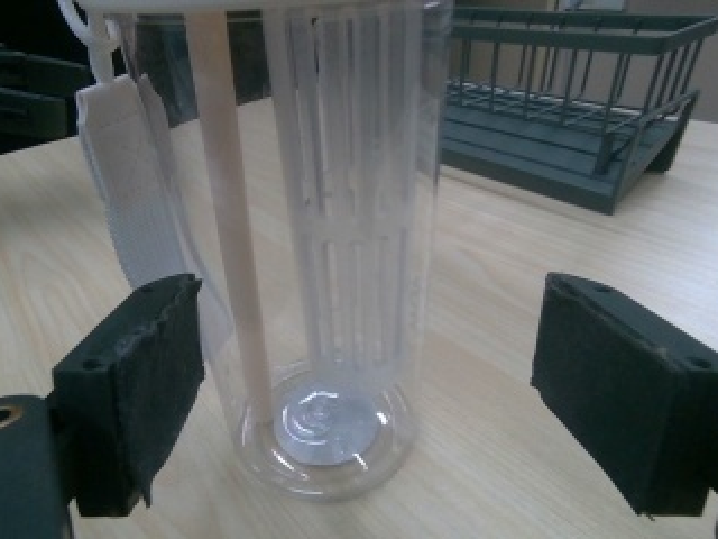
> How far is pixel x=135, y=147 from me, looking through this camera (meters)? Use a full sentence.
The camera is separated from pixel x=135, y=147 by 0.129 m.
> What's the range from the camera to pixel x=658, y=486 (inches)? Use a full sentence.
The camera sees pixel x=658, y=486 at a depth of 2.8 in.
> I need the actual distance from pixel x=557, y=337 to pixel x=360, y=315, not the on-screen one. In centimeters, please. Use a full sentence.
Pixel x=360, y=315 lies at a distance from pixel x=557, y=337 of about 5.9 cm.
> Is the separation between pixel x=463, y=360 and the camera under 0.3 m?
yes
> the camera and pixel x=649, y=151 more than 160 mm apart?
yes
